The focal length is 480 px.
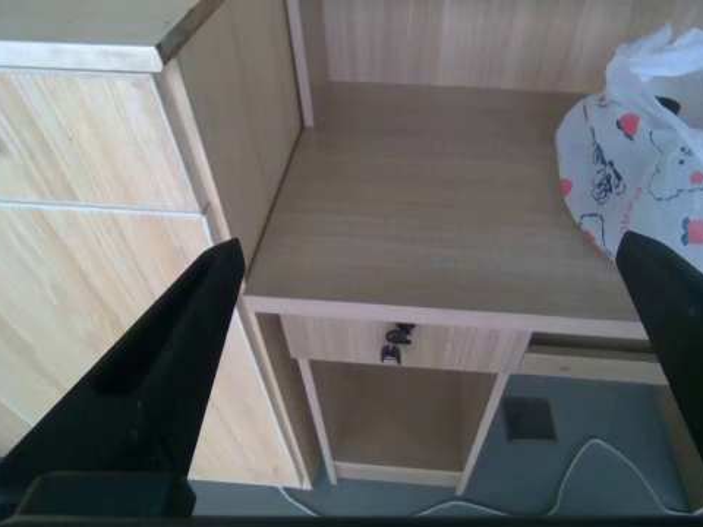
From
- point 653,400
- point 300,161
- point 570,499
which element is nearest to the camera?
point 300,161

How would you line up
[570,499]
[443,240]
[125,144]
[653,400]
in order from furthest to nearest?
[653,400] → [570,499] → [443,240] → [125,144]

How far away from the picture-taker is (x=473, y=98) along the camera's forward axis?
0.697m

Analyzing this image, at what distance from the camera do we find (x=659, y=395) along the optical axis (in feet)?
3.318

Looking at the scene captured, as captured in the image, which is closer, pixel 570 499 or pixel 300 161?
pixel 300 161

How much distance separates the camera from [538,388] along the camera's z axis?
1.037 meters

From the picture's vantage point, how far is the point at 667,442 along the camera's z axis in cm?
95.9

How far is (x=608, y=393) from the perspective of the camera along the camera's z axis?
1.036m

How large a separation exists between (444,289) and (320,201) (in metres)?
0.186

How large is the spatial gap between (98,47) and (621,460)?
1092 millimetres

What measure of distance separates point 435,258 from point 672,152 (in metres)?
0.235

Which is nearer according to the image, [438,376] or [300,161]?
[300,161]

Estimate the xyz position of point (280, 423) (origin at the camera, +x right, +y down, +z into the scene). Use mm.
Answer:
(-102, 233, 703)

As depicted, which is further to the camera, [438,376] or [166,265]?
[438,376]

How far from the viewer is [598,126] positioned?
0.488 meters

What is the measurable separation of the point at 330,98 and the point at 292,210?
0.759ft

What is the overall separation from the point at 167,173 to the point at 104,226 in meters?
0.097

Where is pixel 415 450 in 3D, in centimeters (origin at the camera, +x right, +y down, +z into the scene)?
(12.0, 34.9, 88.6)

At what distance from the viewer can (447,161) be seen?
609 mm

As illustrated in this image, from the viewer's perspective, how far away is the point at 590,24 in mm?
625

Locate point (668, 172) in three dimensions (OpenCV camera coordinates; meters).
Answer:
(0.272, -0.079, 0.395)

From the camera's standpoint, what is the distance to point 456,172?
0.596 m

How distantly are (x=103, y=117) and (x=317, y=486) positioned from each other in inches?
31.69
